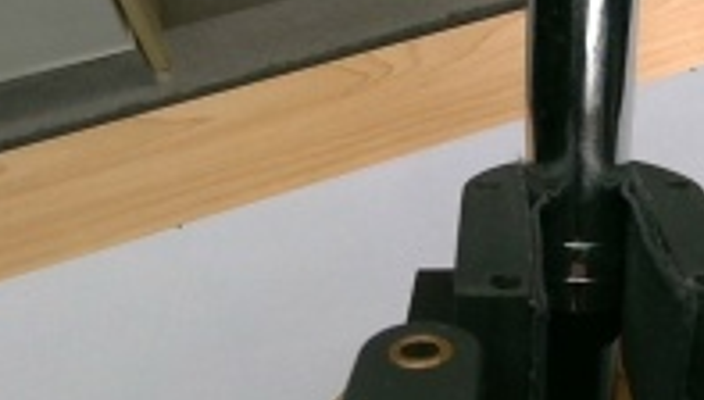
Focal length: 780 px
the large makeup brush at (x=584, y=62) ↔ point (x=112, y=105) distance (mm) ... 1397
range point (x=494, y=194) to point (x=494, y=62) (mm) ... 271
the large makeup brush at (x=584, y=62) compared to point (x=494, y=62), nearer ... large makeup brush at (x=584, y=62)
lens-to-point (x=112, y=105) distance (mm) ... 1404
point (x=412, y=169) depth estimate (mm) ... 279
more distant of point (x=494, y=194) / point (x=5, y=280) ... point (x=5, y=280)
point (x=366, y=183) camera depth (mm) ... 279
